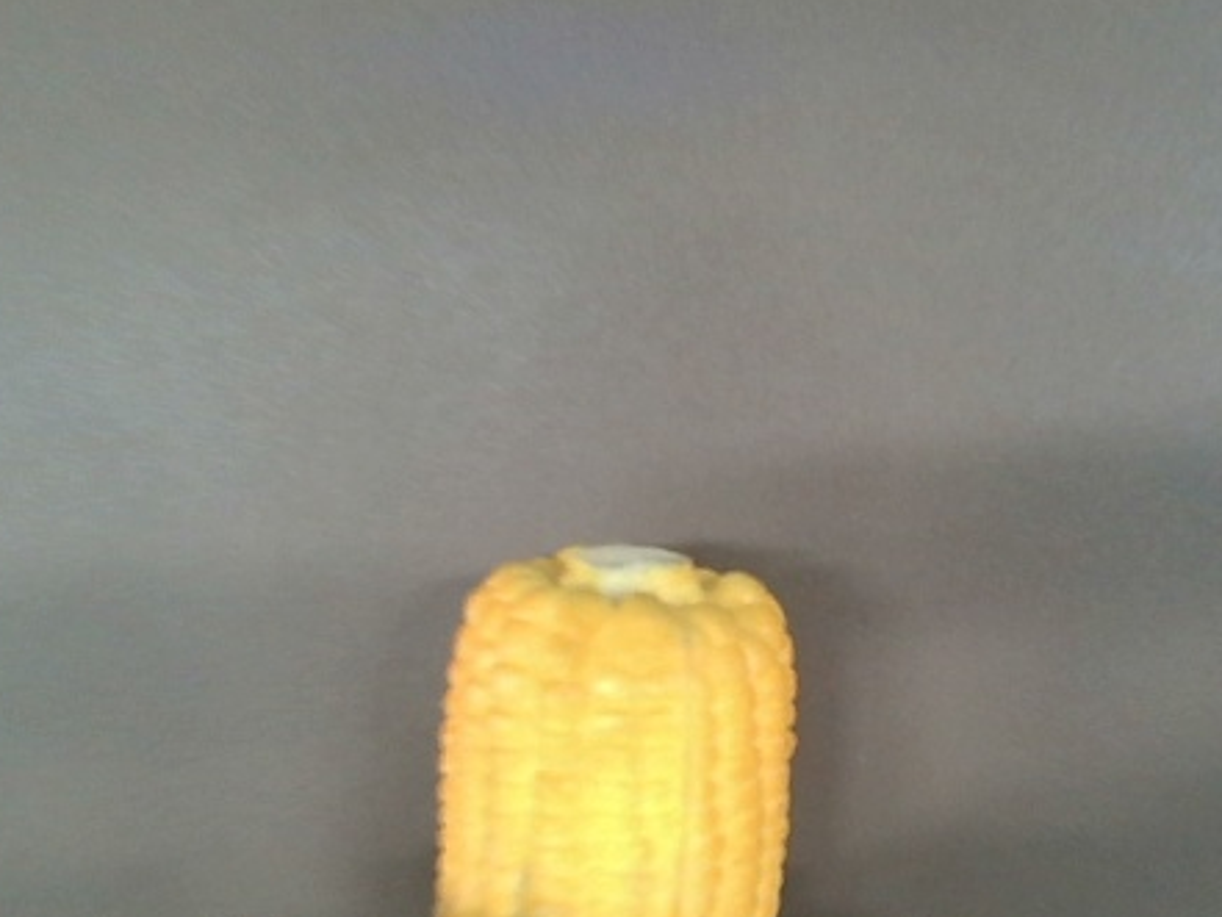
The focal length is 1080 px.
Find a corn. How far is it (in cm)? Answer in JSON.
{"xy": [616, 738], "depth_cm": 13.2}
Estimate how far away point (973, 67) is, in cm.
16.6
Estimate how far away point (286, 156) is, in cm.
17.4
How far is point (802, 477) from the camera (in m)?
0.176
